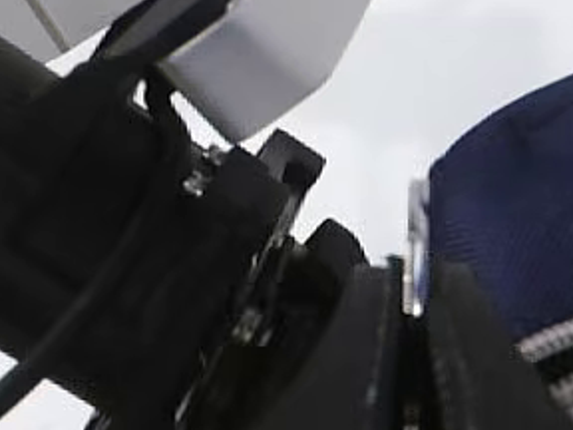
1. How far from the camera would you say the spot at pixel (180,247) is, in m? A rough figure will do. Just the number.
0.24
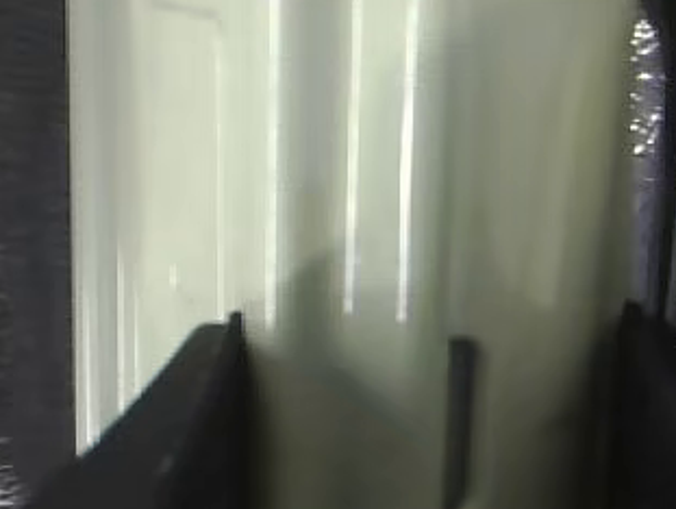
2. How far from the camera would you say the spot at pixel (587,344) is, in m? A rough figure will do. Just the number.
0.10
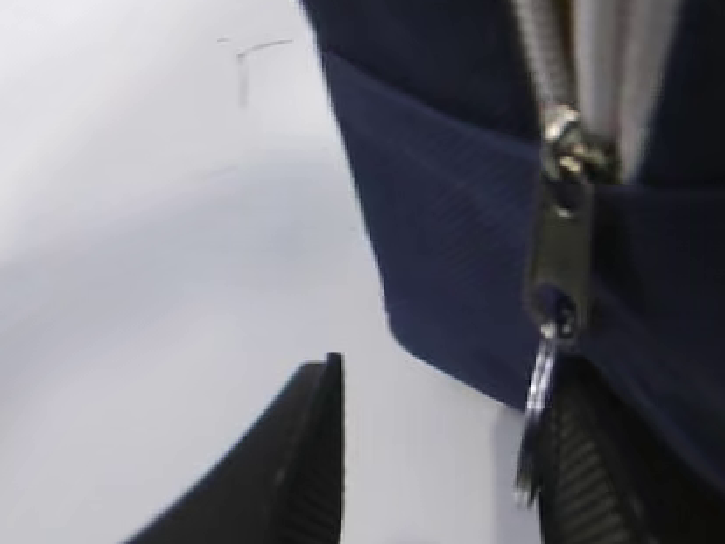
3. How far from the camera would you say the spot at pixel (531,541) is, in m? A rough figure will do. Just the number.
0.17
